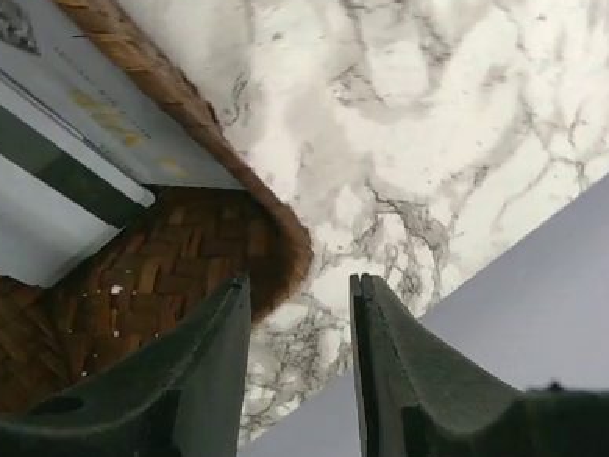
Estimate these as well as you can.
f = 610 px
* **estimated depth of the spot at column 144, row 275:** 21.0 cm
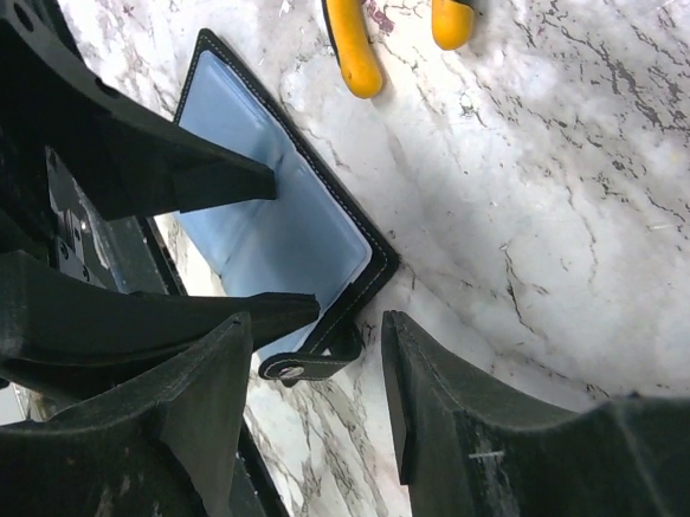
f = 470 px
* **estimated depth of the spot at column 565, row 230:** 14.0 cm
